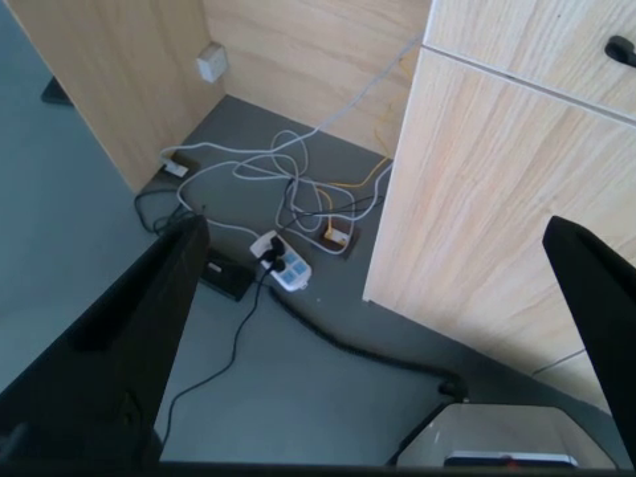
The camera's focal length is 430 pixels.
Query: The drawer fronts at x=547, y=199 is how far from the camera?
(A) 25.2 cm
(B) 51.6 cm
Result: (B) 51.6 cm
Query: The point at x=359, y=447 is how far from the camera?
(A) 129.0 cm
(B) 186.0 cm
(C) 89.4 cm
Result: (C) 89.4 cm
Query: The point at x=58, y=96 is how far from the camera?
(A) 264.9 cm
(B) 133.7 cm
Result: (B) 133.7 cm
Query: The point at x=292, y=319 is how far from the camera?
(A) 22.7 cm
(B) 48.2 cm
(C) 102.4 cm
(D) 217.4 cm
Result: (C) 102.4 cm
